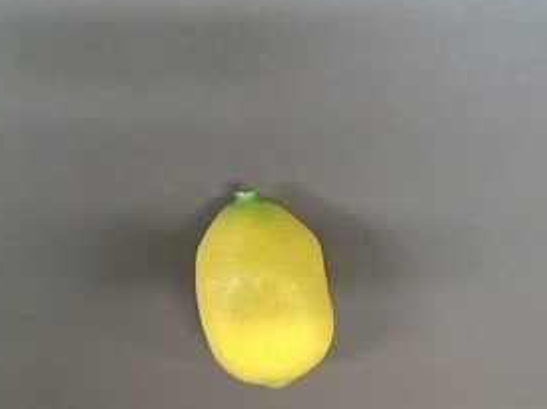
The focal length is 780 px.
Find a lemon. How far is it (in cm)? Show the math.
Location: (264, 292)
Opposite edges: (243, 191), (280, 387)
Apparent size = sqrt((280 - 243)^2 + (387 - 191)^2) = 199 px
Physical size: about 9.1 cm
Depth = focal length * physical size / apparent size = 780 * 9.1 / 199 = 35.7 cm
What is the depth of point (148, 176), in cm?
37.1
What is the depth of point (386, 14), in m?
0.348
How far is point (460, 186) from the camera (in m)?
0.373
